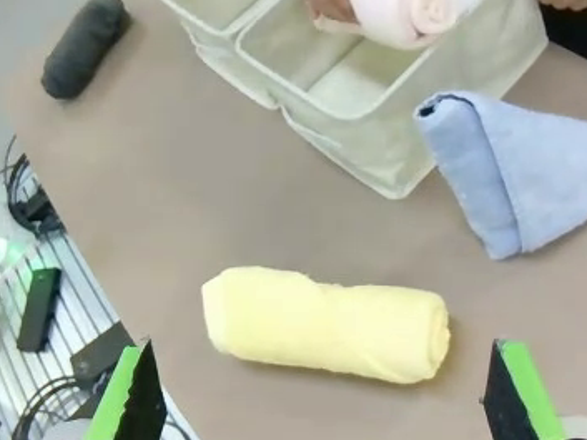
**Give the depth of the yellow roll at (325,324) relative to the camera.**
~522 millimetres

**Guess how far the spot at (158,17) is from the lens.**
~987 millimetres

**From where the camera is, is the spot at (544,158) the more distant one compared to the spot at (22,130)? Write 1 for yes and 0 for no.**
0

